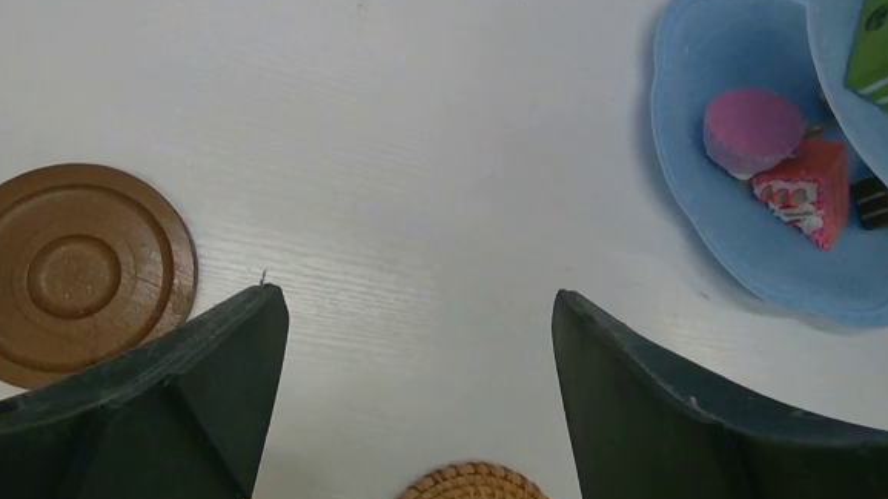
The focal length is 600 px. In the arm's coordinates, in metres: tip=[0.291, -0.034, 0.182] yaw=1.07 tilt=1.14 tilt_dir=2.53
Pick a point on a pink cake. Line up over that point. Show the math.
Pink cake: pixel (807, 189)
Where the gripper would land: (353, 339)
Gap right in the picture: about 0.261 m
Gap up in the picture: about 0.093 m
Picture right, in the arm's axes = (cos(yaw), sin(yaw)) = (cos(1.07), sin(1.07)) = (0.480, 0.877)
Picture up, in the arm's axes = (-sin(yaw), cos(yaw)) = (-0.877, 0.480)
Move = gap right * picture right + gap up * picture up = 0.261 * (0.480, 0.877) + 0.093 * (-0.877, 0.480) = (0.044, 0.274) m
New position = tip + move = (0.291, -0.034) + (0.044, 0.274) = (0.335, 0.240) m
Distance to move = sqrt(0.044^2 + 0.274^2) = 0.278 m
Lined up before the move (within 0.02 m)? 0.278 >= 0.02, so no
